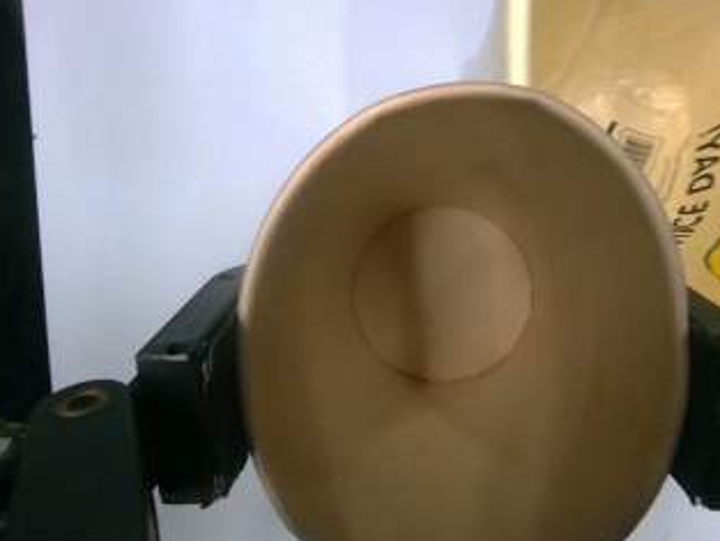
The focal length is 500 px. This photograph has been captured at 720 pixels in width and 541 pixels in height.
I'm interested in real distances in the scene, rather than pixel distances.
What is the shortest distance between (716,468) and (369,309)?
0.093m

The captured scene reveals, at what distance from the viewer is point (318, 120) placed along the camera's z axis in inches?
12.43

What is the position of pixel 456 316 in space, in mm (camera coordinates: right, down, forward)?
(28, 13, 145)

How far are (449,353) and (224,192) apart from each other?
0.216 meters

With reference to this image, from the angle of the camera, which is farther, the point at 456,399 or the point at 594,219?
the point at 456,399

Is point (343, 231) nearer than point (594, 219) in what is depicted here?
No

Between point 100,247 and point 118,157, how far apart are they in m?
0.057

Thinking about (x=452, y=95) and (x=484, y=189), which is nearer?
(x=452, y=95)

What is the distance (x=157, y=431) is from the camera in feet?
0.231

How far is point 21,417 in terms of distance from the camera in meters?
0.344

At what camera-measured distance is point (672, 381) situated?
73 mm

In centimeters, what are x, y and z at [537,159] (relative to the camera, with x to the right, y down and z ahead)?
(3.0, -1.8, 8.2)

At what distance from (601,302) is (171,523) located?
32.2 cm

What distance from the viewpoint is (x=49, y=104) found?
0.321 metres

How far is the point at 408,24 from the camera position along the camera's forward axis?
313mm

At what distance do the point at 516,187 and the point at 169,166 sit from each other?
10.78 inches

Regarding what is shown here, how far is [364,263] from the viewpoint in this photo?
0.143 m

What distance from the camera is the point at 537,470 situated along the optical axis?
0.093 metres

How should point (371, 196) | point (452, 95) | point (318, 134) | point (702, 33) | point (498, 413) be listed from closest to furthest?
point (452, 95) < point (371, 196) < point (498, 413) < point (702, 33) < point (318, 134)

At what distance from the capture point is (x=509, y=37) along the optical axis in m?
0.166

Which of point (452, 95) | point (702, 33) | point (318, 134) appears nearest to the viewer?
point (452, 95)

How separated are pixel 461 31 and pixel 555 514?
0.301 meters

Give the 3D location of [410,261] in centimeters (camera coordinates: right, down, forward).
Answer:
(1.5, -0.3, 14.3)
